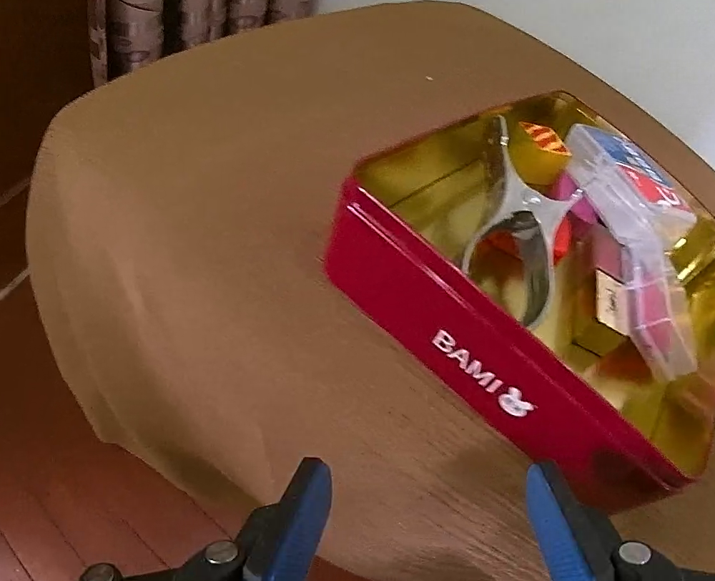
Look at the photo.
- Depth of the surface at (233, 199) from the viewer?
a: 223 millimetres
b: 405 millimetres
c: 736 millimetres
d: 123 millimetres
- a
- Depth of the surface at (580, 109) from the viewer?
a: 593 millimetres
b: 279 millimetres
- b
- Depth of the surface at (315, 187) from the viewer?
a: 1617 millimetres
b: 853 millimetres
c: 450 millimetres
d: 237 millimetres
- d
- Depth of the surface at (420, 331) from the viewer?
a: 303 millimetres
b: 168 millimetres
- b
- Depth of the surface at (197, 109) from the viewer?
a: 182 millimetres
b: 268 millimetres
- b
- Depth of the surface at (599, 152) from the viewer?
a: 122 millimetres
b: 63 millimetres
c: 239 millimetres
- c
- What is the true 3D distance from the surface at (233, 199) to the surface at (309, 368)?
a: 221 millimetres
b: 103 millimetres
- b
